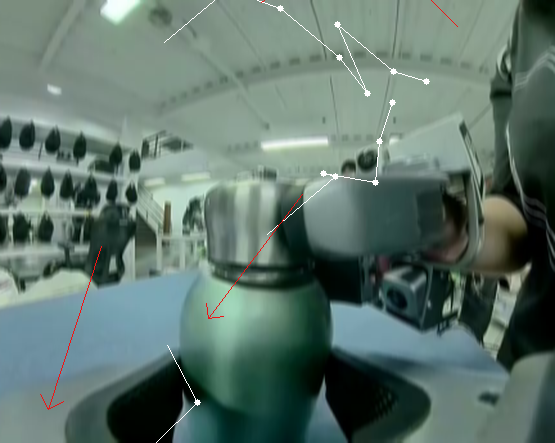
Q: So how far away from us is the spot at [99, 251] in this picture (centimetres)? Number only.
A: 123
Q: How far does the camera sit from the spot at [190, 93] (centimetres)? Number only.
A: 253
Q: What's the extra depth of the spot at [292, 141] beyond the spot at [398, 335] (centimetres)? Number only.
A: 311
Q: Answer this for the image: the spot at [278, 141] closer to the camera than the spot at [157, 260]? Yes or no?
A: No
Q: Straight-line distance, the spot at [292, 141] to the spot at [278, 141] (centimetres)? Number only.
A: 25
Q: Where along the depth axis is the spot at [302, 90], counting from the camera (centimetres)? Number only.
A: 255
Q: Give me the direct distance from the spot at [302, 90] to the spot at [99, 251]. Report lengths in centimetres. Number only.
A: 306
